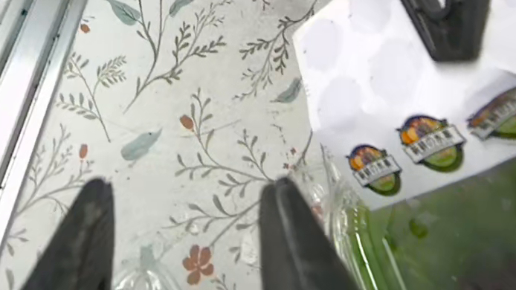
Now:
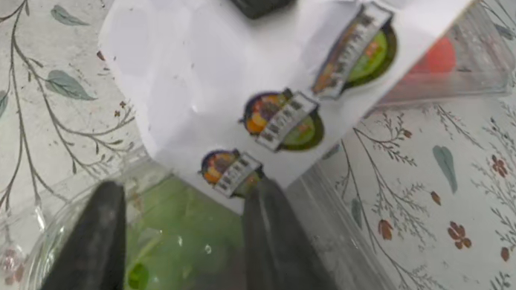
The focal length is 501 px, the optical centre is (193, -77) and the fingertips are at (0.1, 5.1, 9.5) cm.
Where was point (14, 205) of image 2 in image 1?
[308, 166]
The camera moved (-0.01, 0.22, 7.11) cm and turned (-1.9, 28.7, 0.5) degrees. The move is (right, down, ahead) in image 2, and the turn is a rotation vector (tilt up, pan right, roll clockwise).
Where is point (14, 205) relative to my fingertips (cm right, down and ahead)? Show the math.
Same point in image 1: (308, 166)
Lens distortion: small
Without the rotation = (308, 166) rotated by (1.9, -28.7, -0.5) degrees = (54, 148)
Shift in y = 148 - 205 = -57 px
Pixels from centre = 148 - (-77) = 225 px
Depth = (focal length × move down - pixels from centre × move ahead) / shift = (501 × 0.22 - 225 × 7.11) / (-57) = (110.22 - 1599.75) / (-57) = -1489.53 / (-57) = 26.1 cm
Right of the camera ≈ -9.3 cm
Down from the camera ≈ 13.7 cm
From the fingertips = (right, down, depth) - fingertips = (-9.3, 13.7, 26.1) - (0.1, 5.1, 9.5) = (-9.4, 8.6, 16.6) cm
If I closed now, would that point be between the fingertips? no
